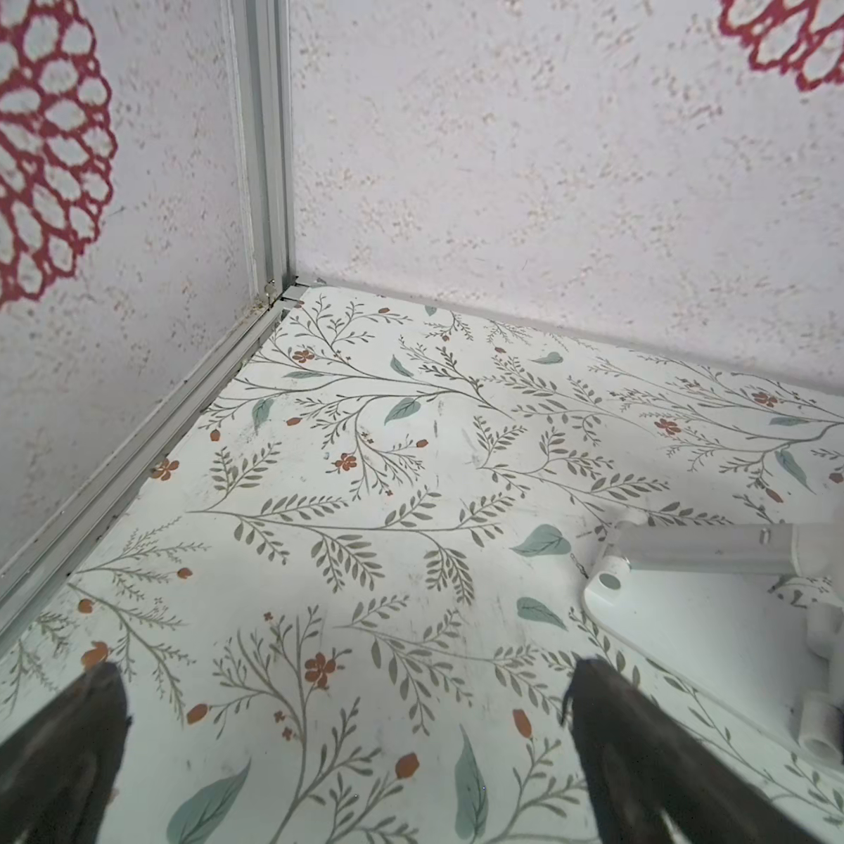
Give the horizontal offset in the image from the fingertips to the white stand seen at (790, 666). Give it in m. Around 0.189 meters right.
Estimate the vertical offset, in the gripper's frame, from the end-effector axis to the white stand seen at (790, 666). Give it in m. Move 0.092 meters down.
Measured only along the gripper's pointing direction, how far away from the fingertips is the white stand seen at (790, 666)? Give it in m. About 0.072 meters, forward only.
